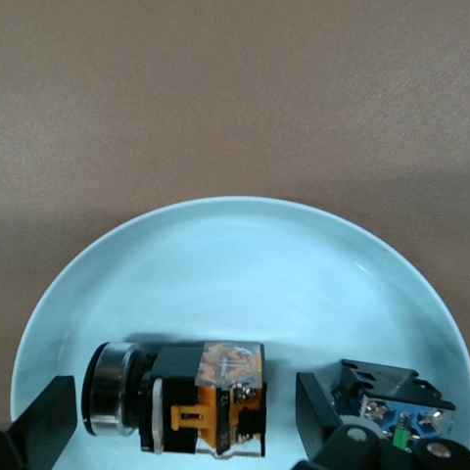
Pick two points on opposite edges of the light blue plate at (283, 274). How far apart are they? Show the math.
Physical size ≈ 16.4 cm
Edge pixels: (24, 333), (459, 333)
Size in pixels = 459 - 24 = 435 px
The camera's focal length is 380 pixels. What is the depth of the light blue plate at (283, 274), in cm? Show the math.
Distance = focal length × physical size / size in pixels = 380 × 16.4 / 435 = 14.3 cm
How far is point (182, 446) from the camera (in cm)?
13.1
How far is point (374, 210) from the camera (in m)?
0.152
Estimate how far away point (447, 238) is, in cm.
15.2
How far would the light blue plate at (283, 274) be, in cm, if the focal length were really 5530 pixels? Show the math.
Distance = focal length × physical size / size in pixels = 5530 × 16.4 / 435 = 208.5 cm
